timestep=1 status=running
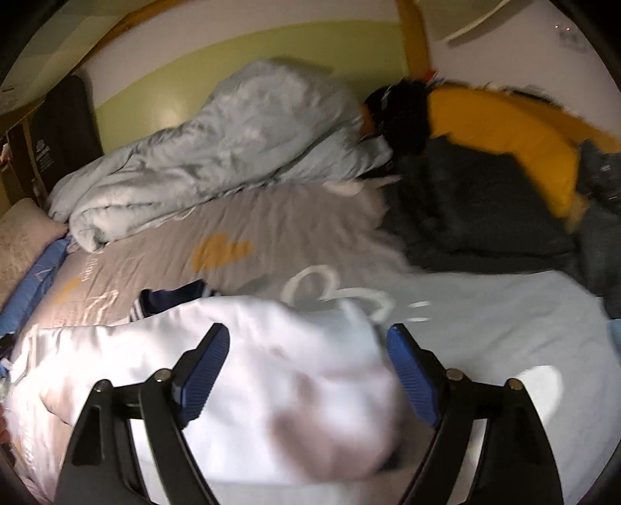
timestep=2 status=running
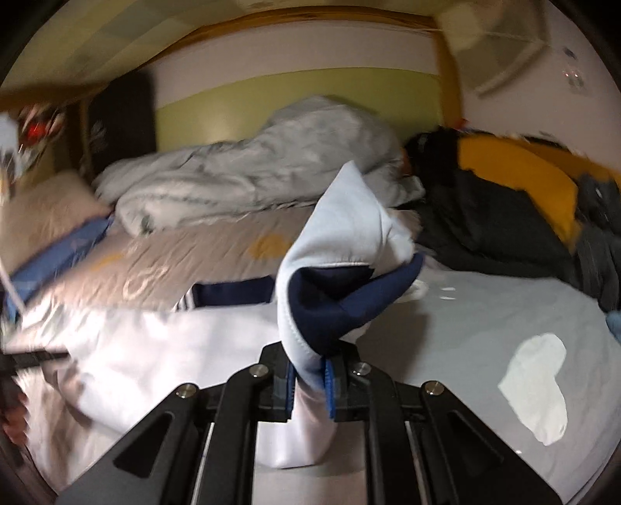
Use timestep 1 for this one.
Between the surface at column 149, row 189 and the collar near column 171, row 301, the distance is seventeen inches.
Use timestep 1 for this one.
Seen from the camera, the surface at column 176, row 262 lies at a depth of seventeen inches.
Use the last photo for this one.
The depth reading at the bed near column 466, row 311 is ten inches.
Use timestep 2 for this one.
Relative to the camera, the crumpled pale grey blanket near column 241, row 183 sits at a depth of twenty-seven inches.
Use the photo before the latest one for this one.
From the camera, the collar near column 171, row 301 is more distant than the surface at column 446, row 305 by two inches.
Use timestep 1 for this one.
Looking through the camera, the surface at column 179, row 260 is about seventeen inches away.
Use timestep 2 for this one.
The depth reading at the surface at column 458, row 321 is nine inches.
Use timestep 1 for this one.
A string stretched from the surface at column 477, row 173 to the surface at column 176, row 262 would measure twenty-two inches.
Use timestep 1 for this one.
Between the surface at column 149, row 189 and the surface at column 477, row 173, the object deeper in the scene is the surface at column 149, row 189.
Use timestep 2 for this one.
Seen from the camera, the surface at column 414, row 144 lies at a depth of thirty-two inches.
